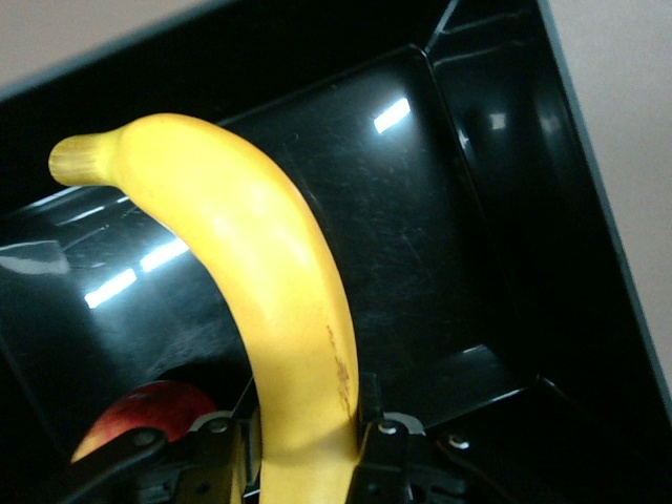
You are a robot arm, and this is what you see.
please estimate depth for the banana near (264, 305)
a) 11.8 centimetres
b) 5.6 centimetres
a
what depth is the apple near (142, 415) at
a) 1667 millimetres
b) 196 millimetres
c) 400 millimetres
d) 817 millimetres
b
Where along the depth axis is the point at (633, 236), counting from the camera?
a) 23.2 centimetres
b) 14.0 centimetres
a
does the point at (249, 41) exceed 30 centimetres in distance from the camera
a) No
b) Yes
a
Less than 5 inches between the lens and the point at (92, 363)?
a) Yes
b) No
b
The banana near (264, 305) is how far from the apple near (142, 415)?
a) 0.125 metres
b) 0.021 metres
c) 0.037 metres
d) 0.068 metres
a
